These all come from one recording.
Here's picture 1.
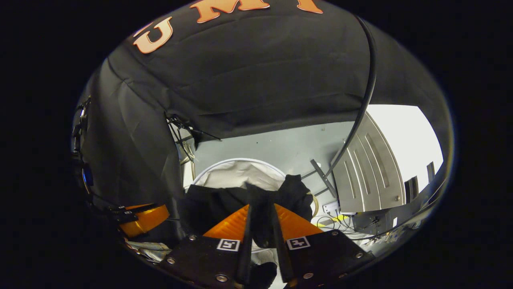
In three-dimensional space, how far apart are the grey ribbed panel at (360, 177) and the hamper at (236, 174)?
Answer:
0.563 m
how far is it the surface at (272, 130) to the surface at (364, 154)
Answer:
0.759 m
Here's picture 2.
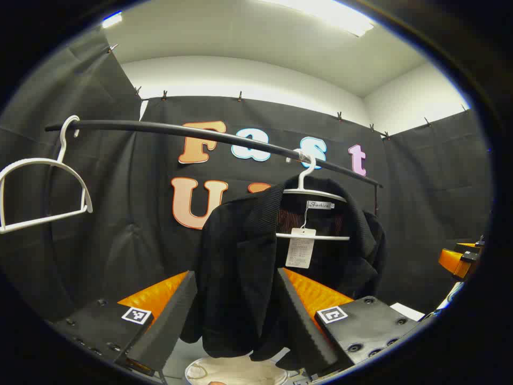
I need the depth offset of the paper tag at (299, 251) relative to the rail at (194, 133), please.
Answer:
0.068 m
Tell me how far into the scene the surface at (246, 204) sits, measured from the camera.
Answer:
0.354 m
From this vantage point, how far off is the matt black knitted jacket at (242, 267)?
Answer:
0.288 m
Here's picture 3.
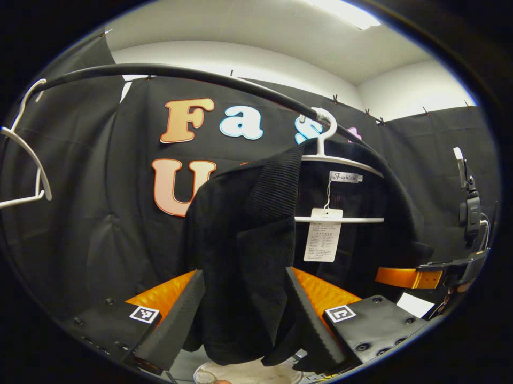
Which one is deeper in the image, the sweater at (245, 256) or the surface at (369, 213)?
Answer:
the surface at (369, 213)
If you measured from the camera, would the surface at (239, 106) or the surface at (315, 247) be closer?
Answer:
the surface at (315, 247)
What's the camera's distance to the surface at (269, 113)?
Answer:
0.979 m
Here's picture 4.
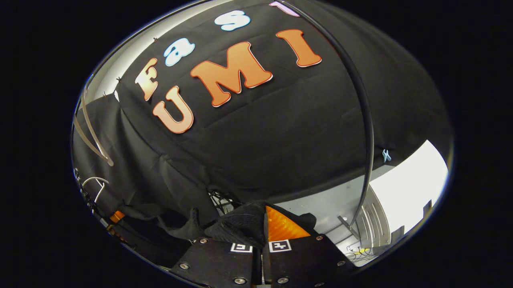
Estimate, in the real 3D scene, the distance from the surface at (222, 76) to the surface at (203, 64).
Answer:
0.158 m
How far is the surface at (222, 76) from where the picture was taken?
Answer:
0.595 m
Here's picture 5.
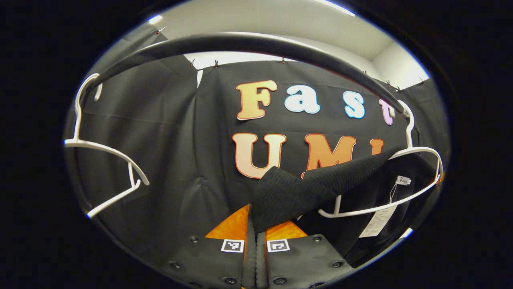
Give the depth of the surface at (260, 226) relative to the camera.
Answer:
0.094 m
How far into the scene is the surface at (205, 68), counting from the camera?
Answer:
0.960 m
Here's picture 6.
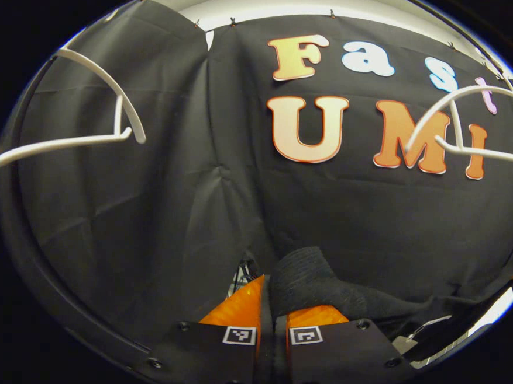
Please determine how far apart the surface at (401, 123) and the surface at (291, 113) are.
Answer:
0.494 m
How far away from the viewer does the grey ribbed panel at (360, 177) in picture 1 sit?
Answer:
0.431 m
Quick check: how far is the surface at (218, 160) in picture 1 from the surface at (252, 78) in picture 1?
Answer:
0.755 m
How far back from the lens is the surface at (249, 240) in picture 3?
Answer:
0.201 m
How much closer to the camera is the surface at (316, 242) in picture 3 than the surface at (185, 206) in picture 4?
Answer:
0.635 m
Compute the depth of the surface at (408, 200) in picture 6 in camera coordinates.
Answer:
0.638 m
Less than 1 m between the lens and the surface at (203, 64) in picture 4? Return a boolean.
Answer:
true
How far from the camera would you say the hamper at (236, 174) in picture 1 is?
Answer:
0.516 m
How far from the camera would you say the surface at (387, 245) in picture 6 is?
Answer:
0.723 m
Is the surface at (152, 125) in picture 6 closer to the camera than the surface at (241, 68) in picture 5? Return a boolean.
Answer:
true
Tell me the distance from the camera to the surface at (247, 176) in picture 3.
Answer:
0.248 m
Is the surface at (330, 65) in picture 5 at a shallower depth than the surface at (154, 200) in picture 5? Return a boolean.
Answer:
true
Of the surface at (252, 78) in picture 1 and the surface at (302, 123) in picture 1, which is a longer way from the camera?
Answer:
the surface at (302, 123) in picture 1
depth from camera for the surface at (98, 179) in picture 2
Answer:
0.598 m
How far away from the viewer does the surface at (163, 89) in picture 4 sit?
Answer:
0.615 m
